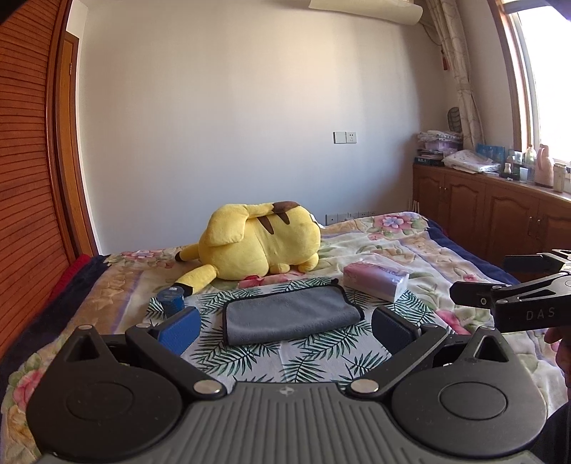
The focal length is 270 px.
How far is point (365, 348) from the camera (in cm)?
46.4
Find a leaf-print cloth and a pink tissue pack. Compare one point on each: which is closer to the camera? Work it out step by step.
Leaf-print cloth: pixel (250, 357), depth ≈ 46.2 cm
Pink tissue pack: pixel (375, 280), depth ≈ 61.4 cm
Compare the depths: 46.2 < 61.4
Answer: leaf-print cloth
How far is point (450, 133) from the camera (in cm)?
154.2
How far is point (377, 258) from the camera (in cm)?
65.4
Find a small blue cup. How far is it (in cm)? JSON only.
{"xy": [171, 298], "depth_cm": 55.3}
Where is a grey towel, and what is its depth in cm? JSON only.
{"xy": [291, 314], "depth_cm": 57.2}
